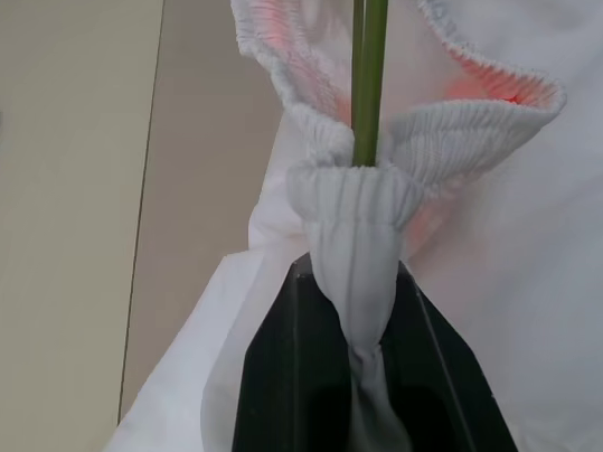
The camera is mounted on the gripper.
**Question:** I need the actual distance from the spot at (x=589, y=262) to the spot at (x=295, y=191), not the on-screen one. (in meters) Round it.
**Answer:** 0.19 meters

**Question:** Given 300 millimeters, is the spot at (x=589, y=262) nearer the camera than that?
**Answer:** Yes

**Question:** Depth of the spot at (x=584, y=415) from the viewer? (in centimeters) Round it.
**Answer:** 18 centimeters

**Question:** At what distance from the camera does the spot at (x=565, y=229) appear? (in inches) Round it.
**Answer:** 8 inches

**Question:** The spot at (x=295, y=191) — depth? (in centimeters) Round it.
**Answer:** 7 centimeters

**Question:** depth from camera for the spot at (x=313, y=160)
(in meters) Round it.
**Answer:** 0.07 meters

